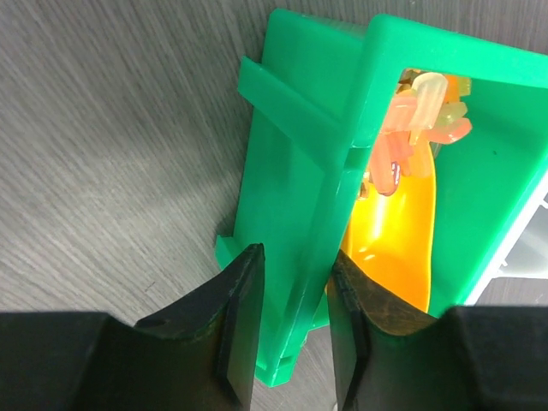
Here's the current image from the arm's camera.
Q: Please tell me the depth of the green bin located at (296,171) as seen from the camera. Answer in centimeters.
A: The green bin located at (296,171) sits about 12.9 centimeters away.
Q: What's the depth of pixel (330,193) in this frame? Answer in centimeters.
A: Somewhere near 10.5 centimeters.
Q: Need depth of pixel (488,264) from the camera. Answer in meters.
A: Around 0.185 meters.
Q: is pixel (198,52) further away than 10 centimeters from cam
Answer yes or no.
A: Yes.
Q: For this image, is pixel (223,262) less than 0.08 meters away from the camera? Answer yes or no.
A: No.
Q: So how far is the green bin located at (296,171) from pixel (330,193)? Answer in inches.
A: It's about 1.0 inches.
